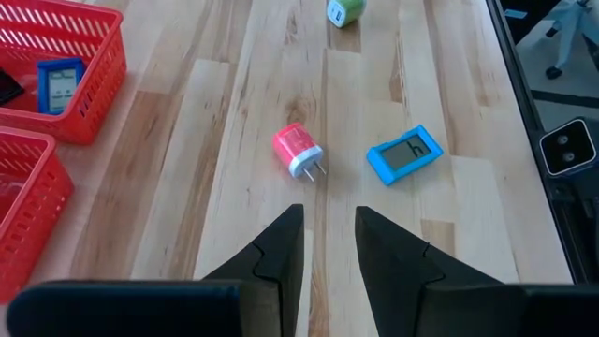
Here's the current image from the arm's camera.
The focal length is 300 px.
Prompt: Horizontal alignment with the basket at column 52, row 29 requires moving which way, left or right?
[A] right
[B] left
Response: B

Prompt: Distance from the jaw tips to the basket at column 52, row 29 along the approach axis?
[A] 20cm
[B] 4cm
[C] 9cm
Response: A

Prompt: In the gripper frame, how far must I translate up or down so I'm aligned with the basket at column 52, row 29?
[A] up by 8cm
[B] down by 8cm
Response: A

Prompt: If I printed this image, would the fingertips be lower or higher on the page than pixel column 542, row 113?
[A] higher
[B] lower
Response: B

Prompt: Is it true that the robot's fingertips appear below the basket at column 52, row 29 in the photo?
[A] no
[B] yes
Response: B

